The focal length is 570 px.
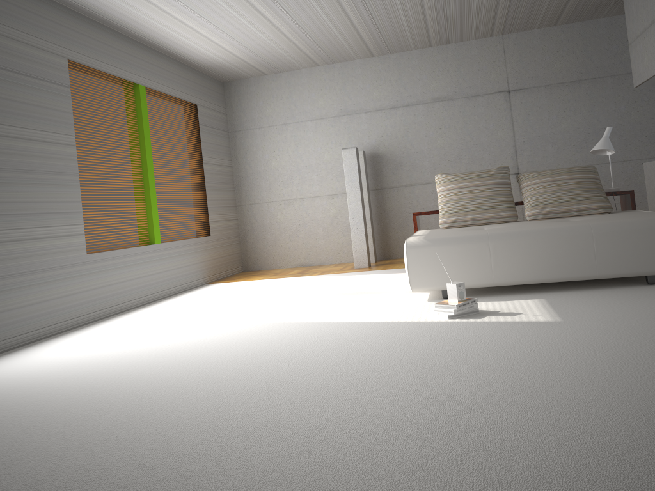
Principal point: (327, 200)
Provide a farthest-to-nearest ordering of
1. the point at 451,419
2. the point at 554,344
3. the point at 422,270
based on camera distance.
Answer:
the point at 422,270 > the point at 554,344 > the point at 451,419

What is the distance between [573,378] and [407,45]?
6.62 m

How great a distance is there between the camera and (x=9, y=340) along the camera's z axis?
4.49m

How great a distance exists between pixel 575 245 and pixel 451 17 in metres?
3.96

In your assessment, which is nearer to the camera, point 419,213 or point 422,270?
point 422,270

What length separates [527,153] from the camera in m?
8.25

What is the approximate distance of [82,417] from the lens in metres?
2.62

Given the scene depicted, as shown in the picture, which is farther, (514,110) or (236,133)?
(236,133)

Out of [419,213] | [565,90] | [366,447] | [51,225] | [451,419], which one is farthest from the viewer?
[565,90]

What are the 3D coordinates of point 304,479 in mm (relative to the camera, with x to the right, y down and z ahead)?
(-71, 872, 1766)

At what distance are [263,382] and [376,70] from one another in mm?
6675

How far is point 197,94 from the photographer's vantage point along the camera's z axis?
8353 mm

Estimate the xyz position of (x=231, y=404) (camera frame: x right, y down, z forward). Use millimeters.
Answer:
(-435, 928, 2571)

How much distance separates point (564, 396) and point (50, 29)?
17.5 ft

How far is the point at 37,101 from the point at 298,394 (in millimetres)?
3933

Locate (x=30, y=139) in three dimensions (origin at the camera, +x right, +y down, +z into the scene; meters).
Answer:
(-2.61, -0.54, 4.96)

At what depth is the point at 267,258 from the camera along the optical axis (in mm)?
9181

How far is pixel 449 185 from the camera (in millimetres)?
6050

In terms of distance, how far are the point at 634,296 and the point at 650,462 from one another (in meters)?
2.66

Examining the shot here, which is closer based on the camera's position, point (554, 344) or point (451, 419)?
point (451, 419)

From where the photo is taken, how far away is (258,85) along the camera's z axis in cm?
921

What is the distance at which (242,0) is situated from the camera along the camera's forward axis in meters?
5.98

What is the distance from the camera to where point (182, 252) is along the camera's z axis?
738cm
